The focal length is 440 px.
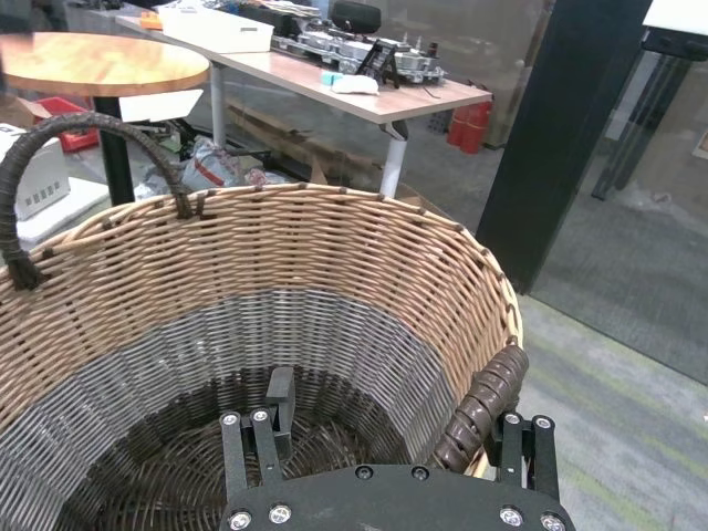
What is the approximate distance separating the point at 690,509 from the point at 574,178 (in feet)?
3.432

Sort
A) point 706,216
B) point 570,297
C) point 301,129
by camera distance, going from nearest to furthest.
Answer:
point 706,216
point 570,297
point 301,129

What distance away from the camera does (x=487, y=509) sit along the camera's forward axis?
4.03 inches

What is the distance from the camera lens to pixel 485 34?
1.579 metres

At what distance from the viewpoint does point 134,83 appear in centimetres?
103.6

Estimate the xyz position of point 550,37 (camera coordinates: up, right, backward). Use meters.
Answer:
(0.764, 0.650, -1.429)

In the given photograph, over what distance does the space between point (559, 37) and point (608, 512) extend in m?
1.419

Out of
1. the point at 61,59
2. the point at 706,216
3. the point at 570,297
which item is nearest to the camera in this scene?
the point at 61,59

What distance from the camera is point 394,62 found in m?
1.353

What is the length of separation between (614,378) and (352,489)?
1711 millimetres

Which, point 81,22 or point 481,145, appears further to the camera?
point 81,22

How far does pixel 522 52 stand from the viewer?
1523 mm

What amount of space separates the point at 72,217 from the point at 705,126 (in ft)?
7.556

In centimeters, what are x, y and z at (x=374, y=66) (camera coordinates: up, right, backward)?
(61.6, 6.3, -133.3)

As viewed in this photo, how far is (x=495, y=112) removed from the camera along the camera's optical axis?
1666 millimetres

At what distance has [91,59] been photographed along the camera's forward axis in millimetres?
1152

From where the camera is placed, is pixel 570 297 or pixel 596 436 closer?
pixel 596 436

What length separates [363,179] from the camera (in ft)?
7.318

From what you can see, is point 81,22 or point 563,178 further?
point 81,22

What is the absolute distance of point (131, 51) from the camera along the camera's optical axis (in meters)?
1.281

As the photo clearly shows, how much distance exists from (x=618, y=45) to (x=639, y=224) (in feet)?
1.926

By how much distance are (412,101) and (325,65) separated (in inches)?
15.70

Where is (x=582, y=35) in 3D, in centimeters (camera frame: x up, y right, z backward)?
(73.8, 72.7, -137.4)
